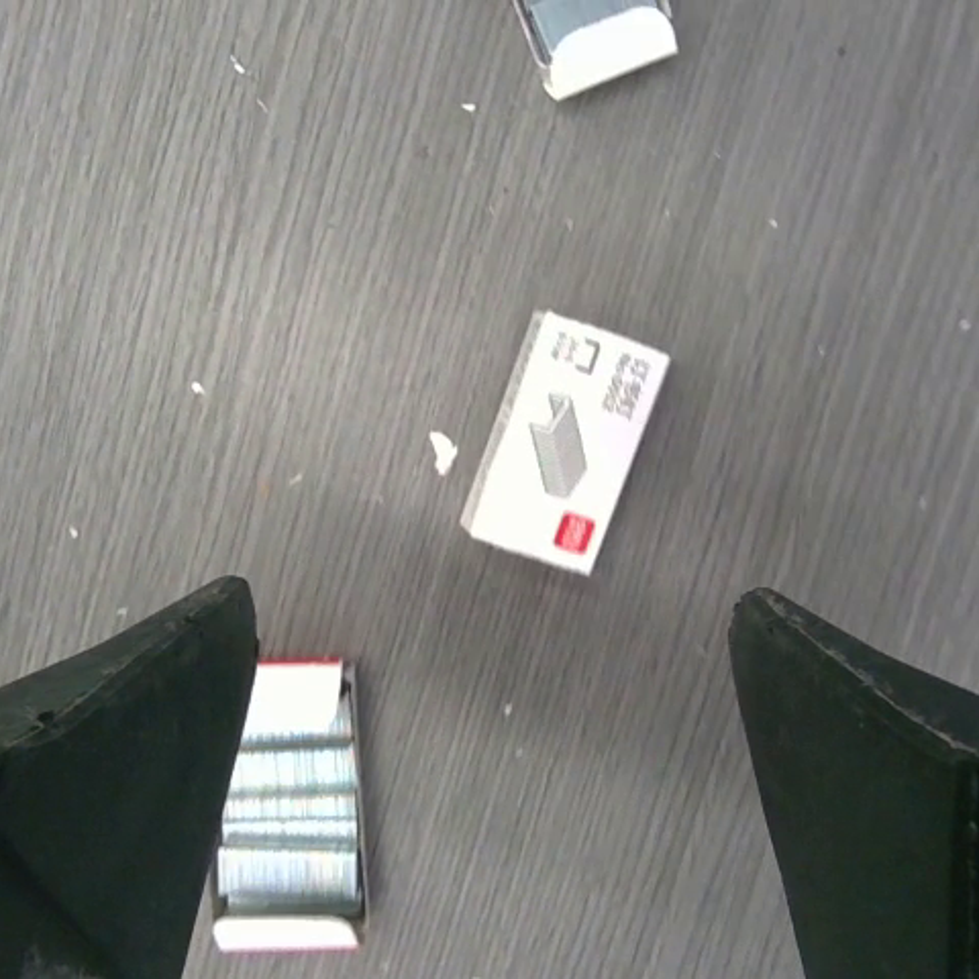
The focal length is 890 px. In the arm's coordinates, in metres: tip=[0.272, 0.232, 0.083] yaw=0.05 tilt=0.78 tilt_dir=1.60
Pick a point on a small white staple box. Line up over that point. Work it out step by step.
Small white staple box: at (586, 376)
Spot straight below the gripper: (487, 545)
Offset right in the picture ≈ 0.022 m
Offset up in the picture ≈ 0.041 m
Picture right, in the arm's axes = (cos(yaw), sin(yaw)) = (cos(0.05), sin(0.05)) = (0.999, 0.050)
Picture up, in the arm's axes = (-sin(yaw), cos(yaw)) = (-0.050, 0.999)
Move = offset right × picture right + offset up × picture up = 0.022 × (0.999, 0.050) + 0.041 × (-0.050, 0.999) = (0.020, 0.042) m
Target = tip + move = (0.272, 0.232) + (0.020, 0.042) = (0.292, 0.274) m
Distance to move = √(0.020² + 0.042²) = 0.047 m
Already lined up (within 0.02 m)? 0.047 ≥ 0.02, so no
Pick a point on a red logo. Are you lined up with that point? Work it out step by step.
Red logo: at (574, 531)
Spot straight below the gripper: (487, 545)
Offset right in the picture ≈ 0.020 m
Offset up in the picture ≈ 0.006 m
Picture right, in the arm's axes = (cos(yaw), sin(yaw)) = (cos(0.05), sin(0.05)) = (0.999, 0.050)
Picture up, in the arm's axes = (-sin(yaw), cos(yaw)) = (-0.050, 0.999)
Move = offset right × picture right + offset up × picture up = 0.020 × (0.999, 0.050) + 0.006 × (-0.050, 0.999) = (0.020, 0.007) m
Target = tip + move = (0.272, 0.232) + (0.020, 0.007) = (0.292, 0.239) m
Distance to move = √(0.020² + 0.007²) = 0.021 m
Lined up (within 0.02 m)? 0.021 ≥ 0.02, so no
